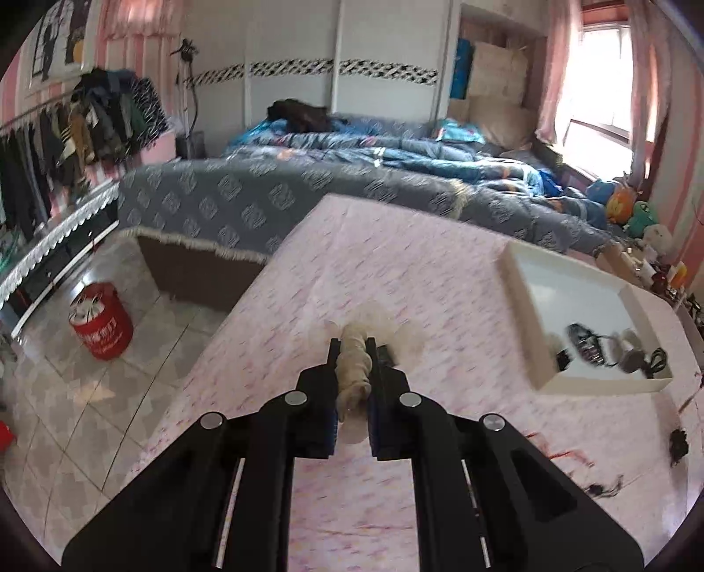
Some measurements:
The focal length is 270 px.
**Question:** What's the depth to the surface at column 318, row 246? Report lengths in centimeters. Answer in a sentence.
**Answer:** The depth is 36.2 centimetres.

**Question:** Estimate the distance that separates the surface at column 229, row 104 and the surface at column 462, row 171. Report lengths in centimeters. Tell me briefly.
**Answer:** About 258.7 centimetres apart.

**Question:** is the surface at column 462, row 171 closer than 200 centimetres to the camera
Reply YES or NO.
**Answer:** YES

**Question:** Estimate depth: the surface at column 229, row 104. Report lengths in centimeters. Answer in a sentence.
**Answer:** The camera is 229.0 centimetres from the surface at column 229, row 104.

